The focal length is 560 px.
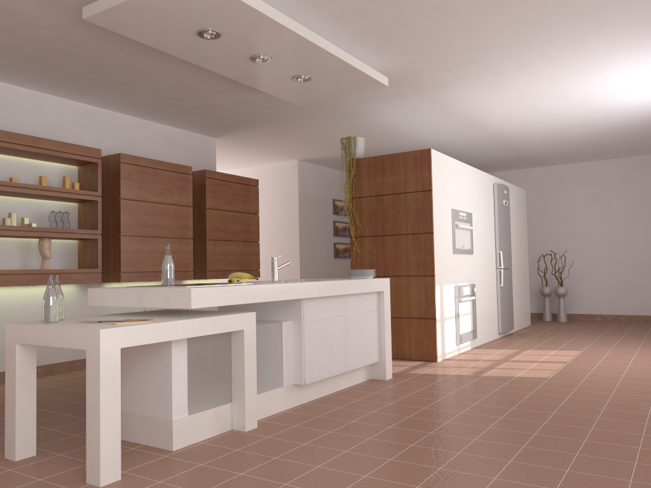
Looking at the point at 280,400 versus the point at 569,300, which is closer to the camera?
the point at 280,400

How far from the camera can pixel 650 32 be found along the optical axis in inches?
157

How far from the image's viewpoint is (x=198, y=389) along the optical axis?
293 centimetres

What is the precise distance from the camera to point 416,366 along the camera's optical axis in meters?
4.99

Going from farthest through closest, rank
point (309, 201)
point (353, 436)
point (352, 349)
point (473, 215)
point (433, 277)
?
point (309, 201)
point (473, 215)
point (433, 277)
point (352, 349)
point (353, 436)

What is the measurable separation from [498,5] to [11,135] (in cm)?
368

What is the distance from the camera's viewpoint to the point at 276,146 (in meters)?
7.35

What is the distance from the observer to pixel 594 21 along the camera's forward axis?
12.4 ft

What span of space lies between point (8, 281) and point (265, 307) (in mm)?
2111

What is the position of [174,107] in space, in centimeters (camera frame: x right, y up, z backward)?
(-148, 134, -551)

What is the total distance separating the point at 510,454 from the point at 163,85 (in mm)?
3963

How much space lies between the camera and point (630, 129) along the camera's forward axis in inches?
270

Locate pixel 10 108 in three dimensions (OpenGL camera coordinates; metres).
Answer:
(-2.66, 1.14, -4.76)

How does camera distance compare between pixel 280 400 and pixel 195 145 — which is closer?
pixel 280 400

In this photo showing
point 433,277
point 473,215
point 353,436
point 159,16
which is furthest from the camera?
point 473,215

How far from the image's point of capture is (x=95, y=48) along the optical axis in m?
4.05

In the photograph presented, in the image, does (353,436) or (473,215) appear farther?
(473,215)

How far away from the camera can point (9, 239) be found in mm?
4633

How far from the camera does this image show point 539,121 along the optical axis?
636 centimetres

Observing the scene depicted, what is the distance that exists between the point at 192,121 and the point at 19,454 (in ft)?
13.4

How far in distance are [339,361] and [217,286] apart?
1274 millimetres

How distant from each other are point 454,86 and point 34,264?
399cm

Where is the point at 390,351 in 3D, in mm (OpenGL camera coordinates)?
(520, -860, -4498)
